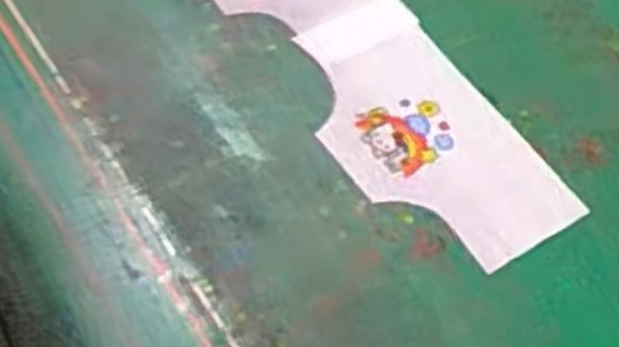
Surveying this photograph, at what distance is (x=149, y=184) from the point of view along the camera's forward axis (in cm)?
85.4

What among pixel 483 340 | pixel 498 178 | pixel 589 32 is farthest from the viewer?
pixel 589 32

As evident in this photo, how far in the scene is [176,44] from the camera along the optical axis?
37.13 inches

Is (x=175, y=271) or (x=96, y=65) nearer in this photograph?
(x=175, y=271)

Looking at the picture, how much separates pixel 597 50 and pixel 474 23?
0.125 m

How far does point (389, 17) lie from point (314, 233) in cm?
25.0

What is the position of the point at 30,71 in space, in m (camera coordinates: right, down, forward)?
(-0.261, -0.097, 0.958)

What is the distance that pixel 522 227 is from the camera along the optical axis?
2.644 ft

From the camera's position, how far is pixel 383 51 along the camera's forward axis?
36.06 inches

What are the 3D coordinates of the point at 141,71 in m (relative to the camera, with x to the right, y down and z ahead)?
(-0.154, -0.095, 0.926)

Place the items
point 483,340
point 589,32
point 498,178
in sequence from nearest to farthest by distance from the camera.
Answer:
point 483,340 → point 498,178 → point 589,32

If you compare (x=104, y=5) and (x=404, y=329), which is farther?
(x=104, y=5)

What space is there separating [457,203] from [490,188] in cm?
3.3

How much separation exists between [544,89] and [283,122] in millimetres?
247

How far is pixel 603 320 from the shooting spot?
2.446 feet

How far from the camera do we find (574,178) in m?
0.838

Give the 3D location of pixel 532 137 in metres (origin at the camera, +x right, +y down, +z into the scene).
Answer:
(0.201, -0.032, 0.867)

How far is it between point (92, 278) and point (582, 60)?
0.484 metres

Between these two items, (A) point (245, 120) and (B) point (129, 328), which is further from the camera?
(A) point (245, 120)

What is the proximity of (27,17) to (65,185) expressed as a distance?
0.702 ft

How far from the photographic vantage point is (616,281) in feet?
2.509

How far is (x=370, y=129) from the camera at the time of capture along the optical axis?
86.8cm

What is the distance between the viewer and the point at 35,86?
94.4 centimetres
